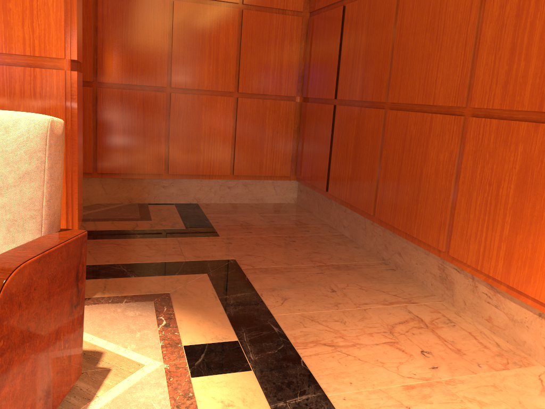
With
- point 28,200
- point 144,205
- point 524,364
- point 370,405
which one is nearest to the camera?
point 28,200

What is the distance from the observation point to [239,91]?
448 centimetres

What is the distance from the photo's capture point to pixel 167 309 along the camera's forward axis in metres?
2.34

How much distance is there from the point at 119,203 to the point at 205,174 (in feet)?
2.74

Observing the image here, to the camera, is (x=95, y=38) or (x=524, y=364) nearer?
(x=524, y=364)

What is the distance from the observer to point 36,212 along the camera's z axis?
1.53 meters

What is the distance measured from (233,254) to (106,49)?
7.17 feet

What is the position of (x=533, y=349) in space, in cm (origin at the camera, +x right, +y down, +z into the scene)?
(117, 74, 212)

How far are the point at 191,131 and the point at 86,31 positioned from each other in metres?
1.22

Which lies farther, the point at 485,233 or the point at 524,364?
the point at 485,233

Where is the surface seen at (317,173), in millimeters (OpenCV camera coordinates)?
(410, -107, 4303)

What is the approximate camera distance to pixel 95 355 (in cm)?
190

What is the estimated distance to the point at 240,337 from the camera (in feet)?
6.98

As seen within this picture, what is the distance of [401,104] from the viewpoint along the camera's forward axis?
3.08 meters

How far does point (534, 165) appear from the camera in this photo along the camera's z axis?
2.06 metres

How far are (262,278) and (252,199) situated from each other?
2006 millimetres

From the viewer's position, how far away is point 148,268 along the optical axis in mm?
2867

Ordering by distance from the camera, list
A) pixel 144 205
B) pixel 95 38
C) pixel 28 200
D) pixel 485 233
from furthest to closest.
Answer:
pixel 144 205
pixel 95 38
pixel 485 233
pixel 28 200

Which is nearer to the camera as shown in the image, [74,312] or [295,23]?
[74,312]

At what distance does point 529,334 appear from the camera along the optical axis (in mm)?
2142

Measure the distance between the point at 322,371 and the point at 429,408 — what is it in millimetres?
419

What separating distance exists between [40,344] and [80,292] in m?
0.28

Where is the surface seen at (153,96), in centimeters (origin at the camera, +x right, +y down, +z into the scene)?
(-107, -81, 425)
